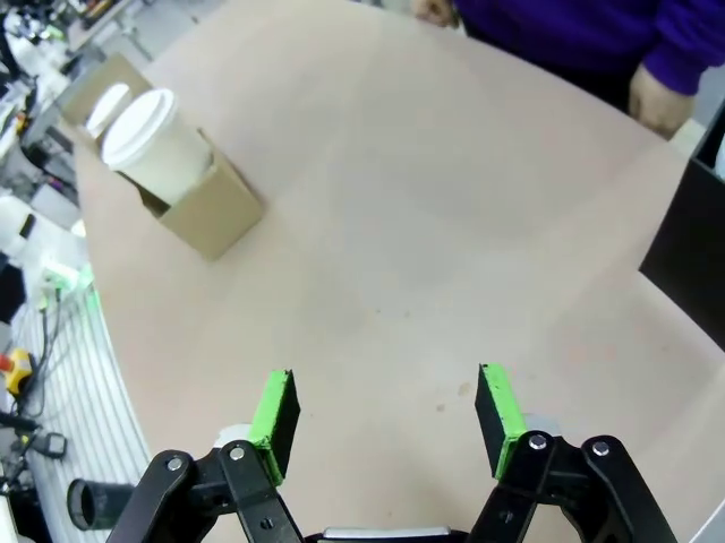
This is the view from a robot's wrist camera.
Depth to the surface at (127, 125), please. Measure in centimeters.
Answer:
Approx. 31.3 centimeters
Which has the lower depth value, the surface at (210, 201) or the surface at (694, 178)?
Answer:
The surface at (694, 178)
The surface at (22, 396) and the surface at (462, 480): which of them is farther from the lens?
Answer:
The surface at (22, 396)
What depth does the camera see the surface at (111, 449) at in centimeters?
Answer:
Approx. 56.9 centimeters
How far does the surface at (127, 125) sit from the surface at (22, 396) in centimeters?
Answer:
Approx. 79.5 centimeters
Where along the depth axis is the surface at (193, 141), counting from the camera in centimeters?
Answer:
Approx. 35.4 centimeters
What's the 3D distance the surface at (694, 178) to the surface at (462, 480) in centimeters?
Answer:
Approx. 25.3 centimeters
